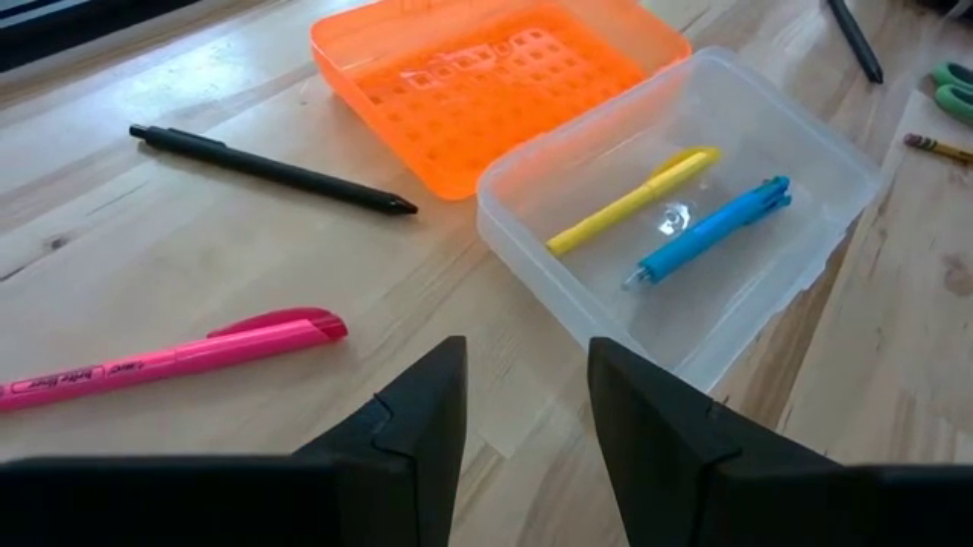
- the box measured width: 5.8 inches
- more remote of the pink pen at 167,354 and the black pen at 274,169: The black pen
